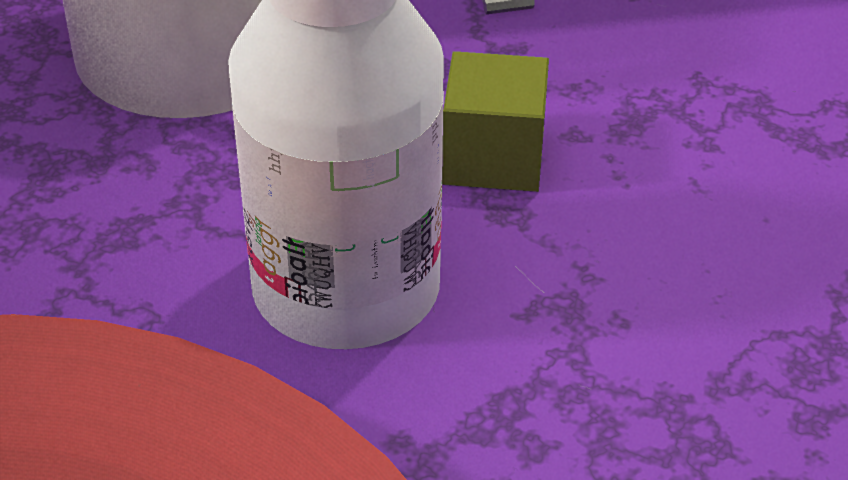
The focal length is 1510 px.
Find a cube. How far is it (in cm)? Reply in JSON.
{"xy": [494, 121], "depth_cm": 41.7}
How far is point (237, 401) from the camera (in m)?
0.350
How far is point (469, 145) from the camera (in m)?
0.424
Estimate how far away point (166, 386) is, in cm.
35.4
